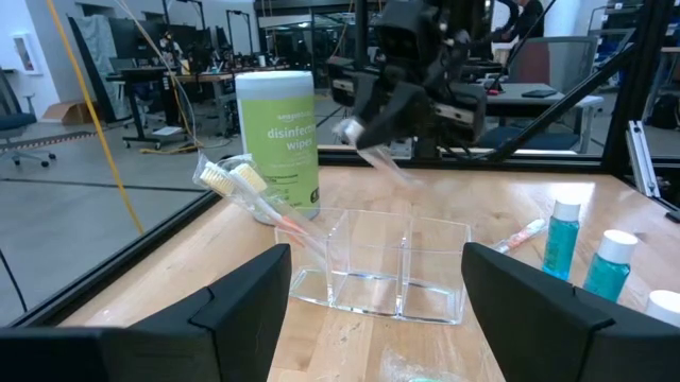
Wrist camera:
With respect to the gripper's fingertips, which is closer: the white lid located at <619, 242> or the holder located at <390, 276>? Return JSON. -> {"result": "white lid"}
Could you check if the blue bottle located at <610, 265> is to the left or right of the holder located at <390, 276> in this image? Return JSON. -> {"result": "right"}
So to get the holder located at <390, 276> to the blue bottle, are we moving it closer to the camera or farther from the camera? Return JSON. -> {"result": "closer"}
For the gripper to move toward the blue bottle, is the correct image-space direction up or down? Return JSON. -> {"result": "down"}
